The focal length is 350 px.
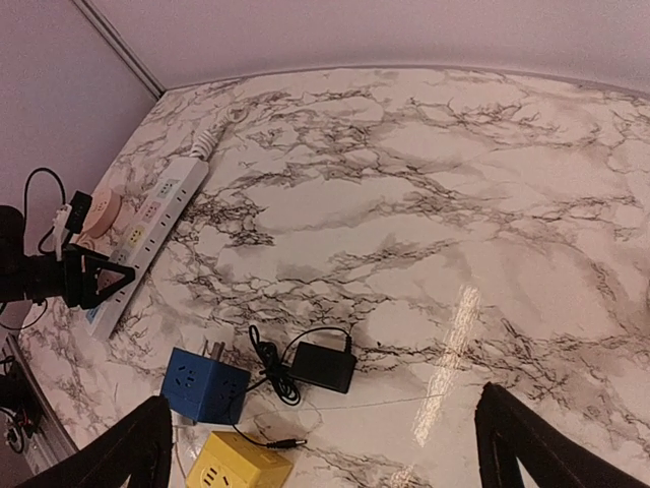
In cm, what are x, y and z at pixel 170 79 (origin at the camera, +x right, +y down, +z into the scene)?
(-37.7, -41.5, 78.3)

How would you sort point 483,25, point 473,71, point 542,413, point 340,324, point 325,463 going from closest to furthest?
point 542,413, point 325,463, point 340,324, point 483,25, point 473,71

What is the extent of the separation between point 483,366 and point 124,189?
660 millimetres

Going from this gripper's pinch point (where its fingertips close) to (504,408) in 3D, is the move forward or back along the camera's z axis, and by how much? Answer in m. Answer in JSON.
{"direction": "back", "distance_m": 0.018}

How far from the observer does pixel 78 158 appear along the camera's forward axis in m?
0.70

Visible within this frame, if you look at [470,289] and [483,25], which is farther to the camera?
[483,25]

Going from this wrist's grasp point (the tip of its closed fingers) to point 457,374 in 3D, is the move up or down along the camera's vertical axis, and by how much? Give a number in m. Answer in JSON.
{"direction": "down", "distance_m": 0.058}

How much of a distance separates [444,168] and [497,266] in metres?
0.13

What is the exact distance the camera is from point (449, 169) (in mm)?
359

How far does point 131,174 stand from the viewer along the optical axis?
632 mm

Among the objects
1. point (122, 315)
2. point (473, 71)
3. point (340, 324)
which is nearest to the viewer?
point (340, 324)

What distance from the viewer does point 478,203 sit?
1.070 feet

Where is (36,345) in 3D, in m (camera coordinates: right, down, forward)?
(-0.551, 0.203, 0.515)

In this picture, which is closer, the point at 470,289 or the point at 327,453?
the point at 327,453

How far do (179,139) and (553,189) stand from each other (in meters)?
0.61

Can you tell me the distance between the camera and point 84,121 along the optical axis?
0.69 metres

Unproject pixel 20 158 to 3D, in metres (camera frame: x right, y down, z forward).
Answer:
(-0.656, -0.185, 0.569)

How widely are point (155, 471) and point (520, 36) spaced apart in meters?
0.54

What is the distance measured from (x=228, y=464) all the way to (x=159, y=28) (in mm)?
797

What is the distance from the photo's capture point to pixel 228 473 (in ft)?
0.75

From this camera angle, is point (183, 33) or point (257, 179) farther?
point (183, 33)

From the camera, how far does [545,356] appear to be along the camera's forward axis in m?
0.24

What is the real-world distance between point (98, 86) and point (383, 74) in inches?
27.08

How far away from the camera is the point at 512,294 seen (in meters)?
0.27

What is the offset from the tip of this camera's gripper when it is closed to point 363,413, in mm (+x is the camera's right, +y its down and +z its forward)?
(38, 95, 181)

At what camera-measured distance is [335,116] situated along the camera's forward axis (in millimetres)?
470

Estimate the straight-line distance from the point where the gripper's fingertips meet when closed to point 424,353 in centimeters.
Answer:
21.3
